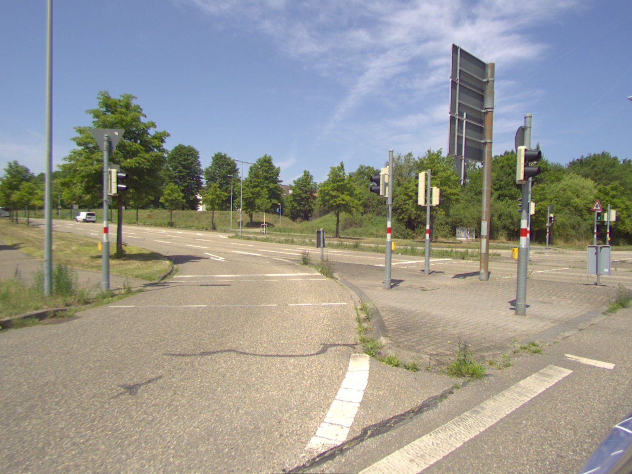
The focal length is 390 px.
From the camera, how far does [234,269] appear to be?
15.1m

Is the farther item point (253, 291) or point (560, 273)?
point (560, 273)

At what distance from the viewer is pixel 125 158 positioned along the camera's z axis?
16252 millimetres

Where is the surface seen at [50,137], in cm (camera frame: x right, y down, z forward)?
(-527, -190, 774)

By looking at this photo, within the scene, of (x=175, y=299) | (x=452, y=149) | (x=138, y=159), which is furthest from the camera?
(x=138, y=159)

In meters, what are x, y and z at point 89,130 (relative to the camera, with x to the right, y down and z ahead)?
(-5.67, -2.56, 9.74)

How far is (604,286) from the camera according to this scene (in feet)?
33.2

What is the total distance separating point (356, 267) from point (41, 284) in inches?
394

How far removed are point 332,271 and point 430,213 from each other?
36.9 m

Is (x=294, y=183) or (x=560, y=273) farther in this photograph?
(x=294, y=183)

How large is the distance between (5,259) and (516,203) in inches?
1930

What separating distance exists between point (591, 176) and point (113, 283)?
55.9m

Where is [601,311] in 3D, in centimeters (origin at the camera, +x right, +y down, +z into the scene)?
(541, 135, 749)

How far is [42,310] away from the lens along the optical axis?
6683 mm

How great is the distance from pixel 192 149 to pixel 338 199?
160ft

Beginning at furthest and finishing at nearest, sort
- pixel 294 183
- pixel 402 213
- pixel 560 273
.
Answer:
1. pixel 294 183
2. pixel 402 213
3. pixel 560 273

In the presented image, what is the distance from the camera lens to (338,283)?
1128cm

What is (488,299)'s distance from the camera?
8.65 m

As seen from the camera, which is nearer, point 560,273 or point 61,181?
point 560,273

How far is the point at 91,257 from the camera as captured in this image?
17.4m

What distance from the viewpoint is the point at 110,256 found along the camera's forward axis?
58.0ft

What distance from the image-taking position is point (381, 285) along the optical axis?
421 inches

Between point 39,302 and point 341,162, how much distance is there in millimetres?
36800
